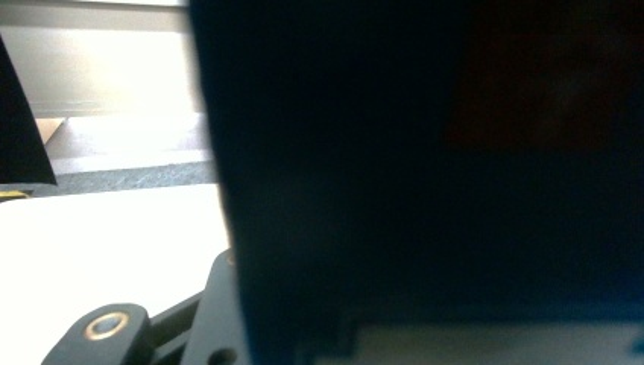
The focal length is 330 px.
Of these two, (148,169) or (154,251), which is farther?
(148,169)

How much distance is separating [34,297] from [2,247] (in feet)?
0.28

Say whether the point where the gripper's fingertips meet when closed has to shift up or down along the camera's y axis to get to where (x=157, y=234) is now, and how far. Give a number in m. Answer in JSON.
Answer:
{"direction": "down", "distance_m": 0.049}

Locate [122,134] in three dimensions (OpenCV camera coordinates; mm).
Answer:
(-993, -239, 1626)

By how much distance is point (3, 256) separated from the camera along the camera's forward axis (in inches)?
12.42

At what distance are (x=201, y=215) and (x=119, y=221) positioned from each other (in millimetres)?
87

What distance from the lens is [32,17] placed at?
1.01 meters

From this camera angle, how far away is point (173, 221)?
37.1 centimetres

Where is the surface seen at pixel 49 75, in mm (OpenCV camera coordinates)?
(-927, -365, 1111)

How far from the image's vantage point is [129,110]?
51.96 inches

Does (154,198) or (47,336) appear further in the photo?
(154,198)

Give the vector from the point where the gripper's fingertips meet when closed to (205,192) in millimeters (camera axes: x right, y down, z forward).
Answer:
(-156, 5, 302)

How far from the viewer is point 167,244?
34.4cm

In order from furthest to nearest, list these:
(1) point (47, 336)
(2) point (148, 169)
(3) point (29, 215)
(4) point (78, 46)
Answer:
(2) point (148, 169) > (4) point (78, 46) > (3) point (29, 215) > (1) point (47, 336)

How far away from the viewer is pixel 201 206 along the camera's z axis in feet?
1.29

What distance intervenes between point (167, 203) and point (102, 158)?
4.554 feet

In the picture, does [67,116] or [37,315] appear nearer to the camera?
[37,315]

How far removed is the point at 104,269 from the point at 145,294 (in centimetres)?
5.4

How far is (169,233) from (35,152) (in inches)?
37.47

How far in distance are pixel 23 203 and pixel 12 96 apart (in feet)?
2.42

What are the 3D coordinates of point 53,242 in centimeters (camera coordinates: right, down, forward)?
(-27.3, 6.1, 33.2)

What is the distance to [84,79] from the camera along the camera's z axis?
1176 mm

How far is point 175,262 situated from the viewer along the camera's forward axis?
0.33m

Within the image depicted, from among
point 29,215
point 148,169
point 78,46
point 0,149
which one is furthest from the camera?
point 148,169

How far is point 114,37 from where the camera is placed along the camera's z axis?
115.1 centimetres

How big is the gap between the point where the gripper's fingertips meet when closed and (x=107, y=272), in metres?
0.30
